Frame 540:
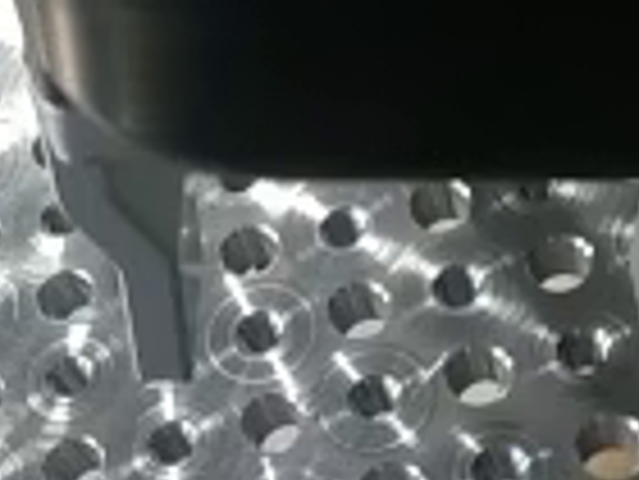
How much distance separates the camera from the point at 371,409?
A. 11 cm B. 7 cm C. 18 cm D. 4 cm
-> C.
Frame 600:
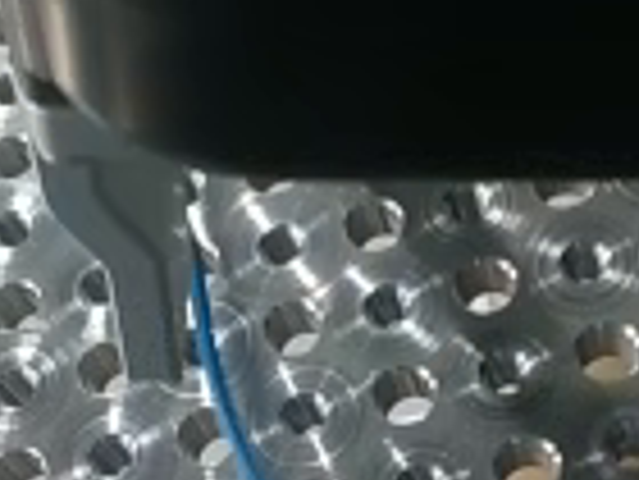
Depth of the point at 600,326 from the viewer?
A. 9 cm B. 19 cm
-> B.
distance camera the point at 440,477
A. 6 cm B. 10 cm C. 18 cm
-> C.
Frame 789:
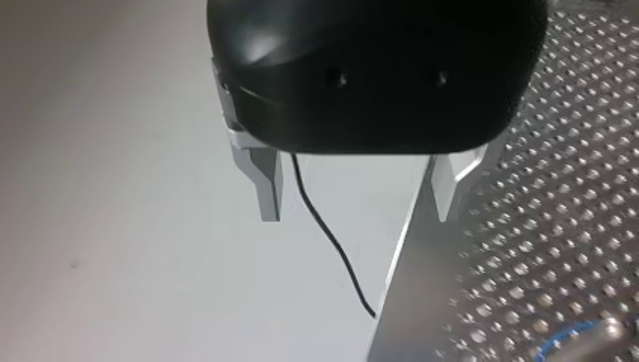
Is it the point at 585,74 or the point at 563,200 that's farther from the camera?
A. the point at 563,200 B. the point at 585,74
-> B.
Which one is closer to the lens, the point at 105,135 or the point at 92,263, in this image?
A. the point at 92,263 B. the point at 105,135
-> A.
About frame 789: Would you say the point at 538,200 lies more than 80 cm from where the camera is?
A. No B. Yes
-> A.
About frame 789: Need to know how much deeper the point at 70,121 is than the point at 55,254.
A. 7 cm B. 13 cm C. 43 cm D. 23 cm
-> D.
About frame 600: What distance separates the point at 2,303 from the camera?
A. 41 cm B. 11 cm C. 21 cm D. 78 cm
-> C.
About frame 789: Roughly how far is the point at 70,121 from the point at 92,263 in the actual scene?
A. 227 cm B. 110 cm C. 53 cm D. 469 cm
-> C.
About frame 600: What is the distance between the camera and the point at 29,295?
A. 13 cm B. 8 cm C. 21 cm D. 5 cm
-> C.
